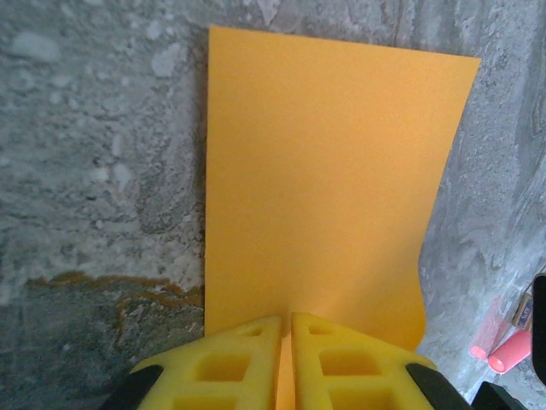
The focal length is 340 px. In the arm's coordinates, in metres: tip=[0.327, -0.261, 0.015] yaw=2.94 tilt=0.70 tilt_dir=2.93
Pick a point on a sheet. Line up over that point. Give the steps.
Sheet: pixel (328, 171)
Spot straight below the gripper: (279, 329)
Gap right in the picture ≈ 0.016 m
Gap up in the picture ≈ 0.044 m
Picture right, in the arm's axes = (cos(yaw), sin(yaw)) = (cos(2.94), sin(2.94)) = (-0.980, 0.200)
Picture up, in the arm's axes = (-sin(yaw), cos(yaw)) = (-0.200, -0.980)
Move = gap right × picture right + gap up × picture up = 0.016 × (-0.980, 0.200) + 0.044 × (-0.200, -0.980) = (-0.024, -0.040) m
Target = tip + move = (0.327, -0.261) + (-0.024, -0.040) = (0.303, -0.301) m
Distance to move = √((-0.024)² + (-0.040)²) = 0.047 m
Lined up already (within 0.02 m)? 0.047 ≥ 0.02, so no
